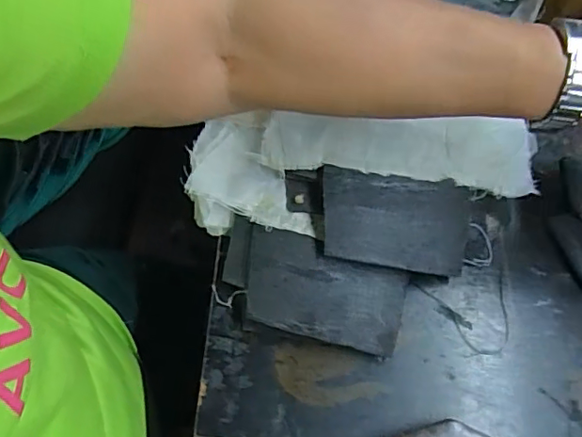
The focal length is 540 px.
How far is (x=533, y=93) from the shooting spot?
0.941 feet

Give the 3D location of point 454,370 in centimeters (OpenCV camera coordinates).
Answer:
(11.0, 10.2, 37.0)

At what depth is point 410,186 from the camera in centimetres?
36.8

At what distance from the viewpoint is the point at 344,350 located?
1.220 ft

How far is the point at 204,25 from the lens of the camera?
277 millimetres

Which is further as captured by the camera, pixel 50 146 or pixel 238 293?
pixel 50 146

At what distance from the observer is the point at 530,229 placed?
41.1 centimetres

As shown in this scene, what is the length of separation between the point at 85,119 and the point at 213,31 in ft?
0.27

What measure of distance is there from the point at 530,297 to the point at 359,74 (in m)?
0.22

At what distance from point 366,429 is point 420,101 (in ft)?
0.68

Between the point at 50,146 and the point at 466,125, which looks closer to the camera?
the point at 466,125

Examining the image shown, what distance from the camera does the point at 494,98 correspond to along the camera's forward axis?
29.4 cm

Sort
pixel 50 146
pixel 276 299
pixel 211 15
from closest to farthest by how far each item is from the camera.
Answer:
pixel 211 15 → pixel 276 299 → pixel 50 146

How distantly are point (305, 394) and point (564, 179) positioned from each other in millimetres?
258

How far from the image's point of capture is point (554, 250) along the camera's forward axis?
0.41 m

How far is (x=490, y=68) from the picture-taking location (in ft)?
0.92

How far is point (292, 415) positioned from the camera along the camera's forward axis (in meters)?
0.35

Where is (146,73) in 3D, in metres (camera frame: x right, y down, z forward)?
(-0.075, -0.075, 0.279)

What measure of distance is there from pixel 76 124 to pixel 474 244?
0.921 ft

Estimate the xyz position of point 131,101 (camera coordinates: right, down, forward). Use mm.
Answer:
(-86, -63, 286)

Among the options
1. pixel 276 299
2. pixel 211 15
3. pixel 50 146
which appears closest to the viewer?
pixel 211 15

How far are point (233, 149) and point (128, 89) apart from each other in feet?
0.45
